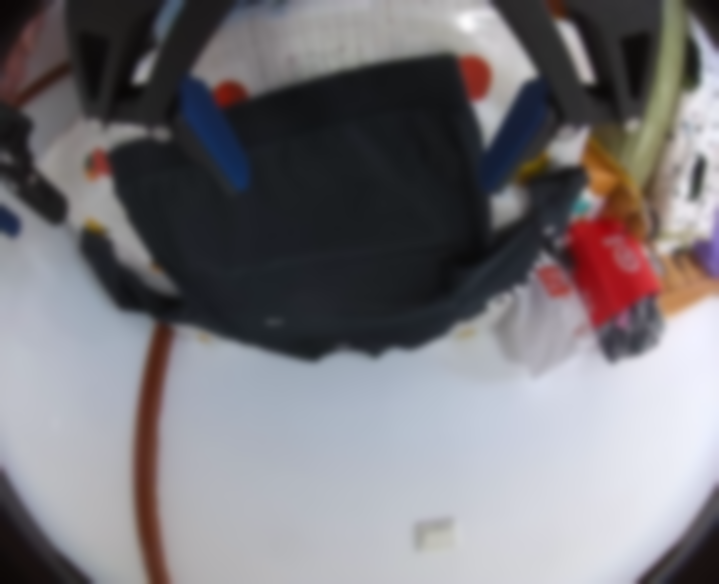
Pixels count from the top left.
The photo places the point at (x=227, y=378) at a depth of 67.6 centimeters.
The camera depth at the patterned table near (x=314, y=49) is 18.8 centimeters.
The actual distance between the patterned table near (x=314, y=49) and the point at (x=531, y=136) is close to 22.3 centimeters.
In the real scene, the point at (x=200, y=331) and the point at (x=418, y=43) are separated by 80.1 centimeters, point to point.
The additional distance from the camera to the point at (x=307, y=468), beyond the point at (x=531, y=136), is 46.4 centimeters.
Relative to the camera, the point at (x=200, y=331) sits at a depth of 67.5 centimeters.
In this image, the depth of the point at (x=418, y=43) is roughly 18.4 centimeters.
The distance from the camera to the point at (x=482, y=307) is 55.3 centimeters.
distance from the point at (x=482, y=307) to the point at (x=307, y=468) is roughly 55.5 centimeters
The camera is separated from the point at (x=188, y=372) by 68.7 centimeters.
